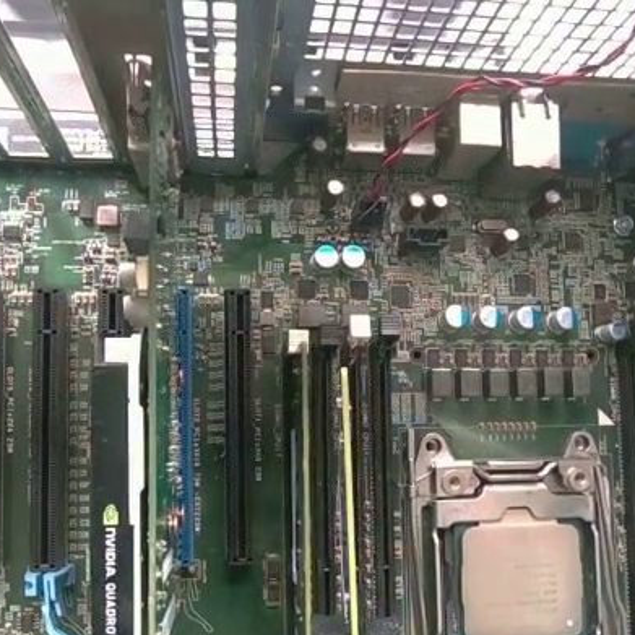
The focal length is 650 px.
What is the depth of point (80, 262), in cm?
21.6
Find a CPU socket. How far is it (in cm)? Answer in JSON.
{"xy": [515, 604], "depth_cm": 22.0}
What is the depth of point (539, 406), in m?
0.233
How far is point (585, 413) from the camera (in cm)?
23.5
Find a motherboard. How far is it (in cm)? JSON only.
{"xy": [226, 434], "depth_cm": 21.6}
